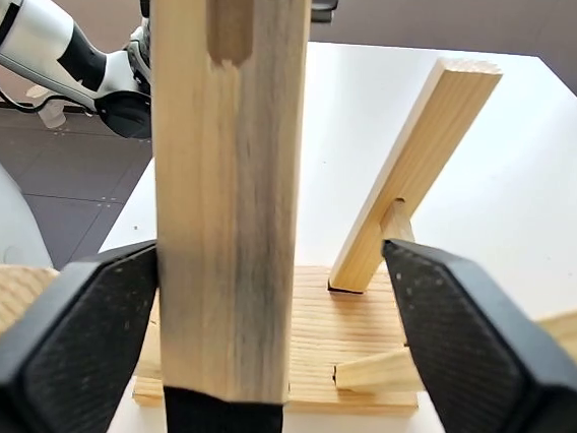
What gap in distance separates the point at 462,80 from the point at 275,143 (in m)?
0.16

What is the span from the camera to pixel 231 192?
0.275ft

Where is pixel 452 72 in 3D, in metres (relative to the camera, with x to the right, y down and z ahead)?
(0.094, -0.082, 0.182)

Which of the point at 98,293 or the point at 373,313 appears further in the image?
the point at 373,313

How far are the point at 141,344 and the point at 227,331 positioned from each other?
0.074 feet

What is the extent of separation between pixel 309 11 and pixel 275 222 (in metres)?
0.06

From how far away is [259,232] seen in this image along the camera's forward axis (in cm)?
8.5

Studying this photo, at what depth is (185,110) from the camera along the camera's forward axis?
0.09 m

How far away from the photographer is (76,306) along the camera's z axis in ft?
0.20

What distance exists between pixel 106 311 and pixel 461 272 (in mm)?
82

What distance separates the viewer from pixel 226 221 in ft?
0.28

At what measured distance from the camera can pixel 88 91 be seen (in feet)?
1.16

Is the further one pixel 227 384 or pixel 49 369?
pixel 227 384

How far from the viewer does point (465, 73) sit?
181 mm

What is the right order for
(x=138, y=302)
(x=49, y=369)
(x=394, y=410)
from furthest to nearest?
(x=394, y=410), (x=138, y=302), (x=49, y=369)

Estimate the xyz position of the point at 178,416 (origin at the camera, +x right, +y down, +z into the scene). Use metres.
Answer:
(-0.034, 0.062, 0.093)

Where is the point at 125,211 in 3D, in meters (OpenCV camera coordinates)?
(-0.208, -0.006, 0.395)

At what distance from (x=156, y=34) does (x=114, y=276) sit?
0.212ft

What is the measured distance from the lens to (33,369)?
47 millimetres

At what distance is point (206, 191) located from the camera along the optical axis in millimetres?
85

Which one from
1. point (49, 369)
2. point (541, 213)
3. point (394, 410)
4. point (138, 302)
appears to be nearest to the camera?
point (49, 369)

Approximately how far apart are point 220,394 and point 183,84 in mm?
90

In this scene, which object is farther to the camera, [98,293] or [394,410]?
[394,410]
